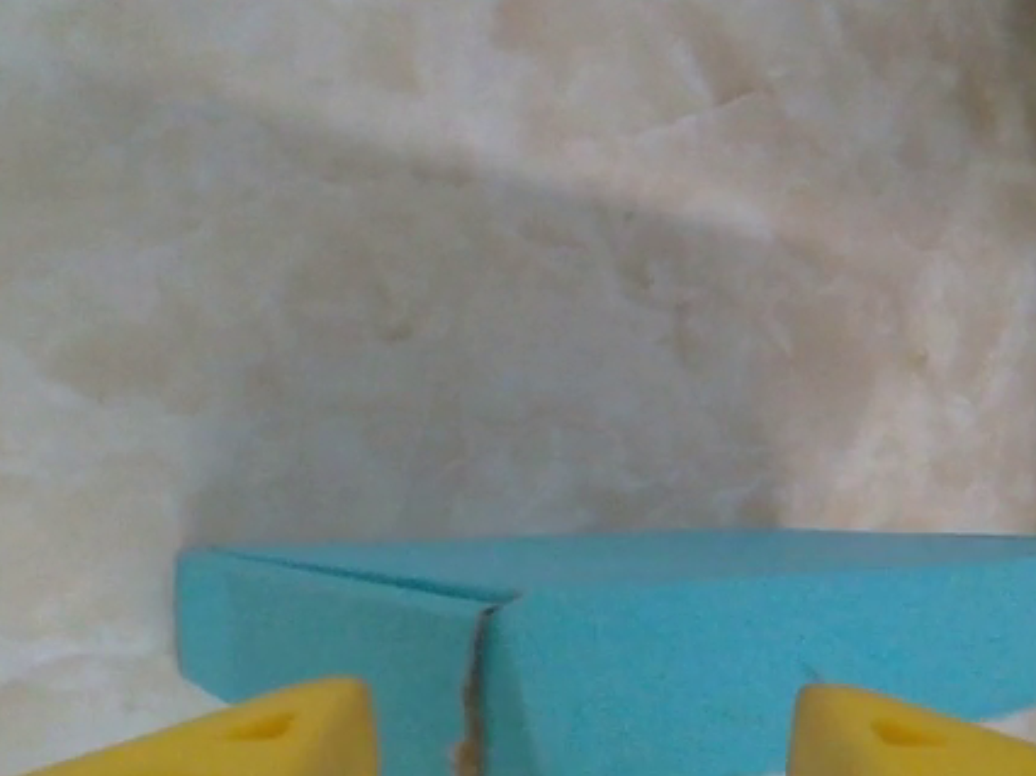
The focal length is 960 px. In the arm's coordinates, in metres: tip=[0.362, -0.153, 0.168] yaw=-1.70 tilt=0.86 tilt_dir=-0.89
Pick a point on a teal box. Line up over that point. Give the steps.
Teal box: at (572, 682)
Going straight down, the gripper lands at: (149, 598)
Error right in the image ≈ 0.016 m
Error up in the image ≈ 0.000 m
Image right, in the arm's axes = (cos(yaw), sin(yaw)) = (cos(-1.70), sin(-1.70)) = (-0.129, -0.992)
Image up, in the arm's axes = (-sin(yaw), cos(yaw)) = (0.992, -0.129)
Move = error right * image right + error up * image up = 0.016 * (-0.129, -0.992) + 0.000 * (0.992, -0.129) = (-0.002, -0.016) m
New position = tip + move = (0.362, -0.153) + (-0.002, -0.016) = (0.360, -0.169) m
Length of the move = sqrt((-0.002)^2 + (-0.016)^2) = 0.016 m
Already lined up (within 0.02 m)? 0.016 < 0.02, so yes
